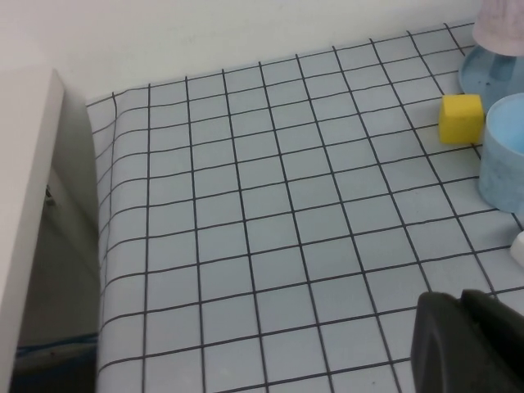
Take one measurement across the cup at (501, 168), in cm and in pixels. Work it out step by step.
Real size ≈ 10.7 cm
Opposite edges: (501, 98), (501, 210)
Size in pixels = 210 - 98 = 112 px
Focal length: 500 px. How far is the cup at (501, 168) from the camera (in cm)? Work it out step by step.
Distance from the camera = focal length · real size / size in pixels = 500 · 10.7 / 112 = 47.8 cm
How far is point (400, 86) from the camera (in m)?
0.631
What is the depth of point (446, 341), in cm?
9.3
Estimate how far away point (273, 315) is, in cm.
44.5
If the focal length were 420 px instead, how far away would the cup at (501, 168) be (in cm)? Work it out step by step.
Distance from the camera = focal length · real size / size in pixels = 420 · 10.7 / 112 = 40.1 cm
